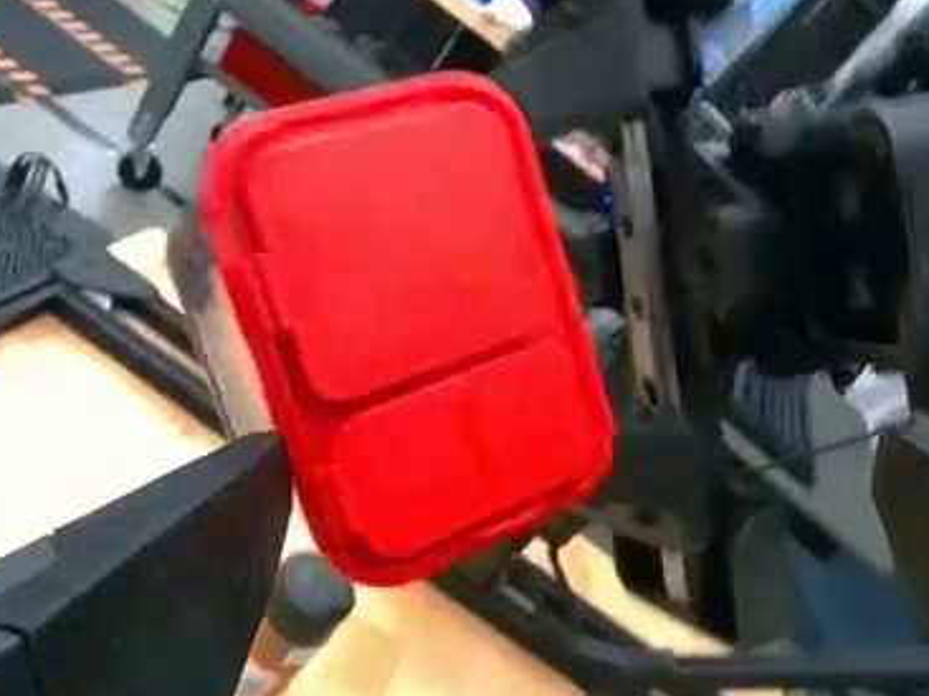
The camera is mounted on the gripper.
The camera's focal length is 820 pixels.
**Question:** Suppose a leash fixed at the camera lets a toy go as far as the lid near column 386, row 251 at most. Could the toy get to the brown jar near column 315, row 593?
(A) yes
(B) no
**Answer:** B

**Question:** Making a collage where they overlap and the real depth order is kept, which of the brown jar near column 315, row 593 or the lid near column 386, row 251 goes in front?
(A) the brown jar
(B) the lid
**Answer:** B

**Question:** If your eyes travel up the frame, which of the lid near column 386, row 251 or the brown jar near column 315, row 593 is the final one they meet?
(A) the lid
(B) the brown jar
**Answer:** A

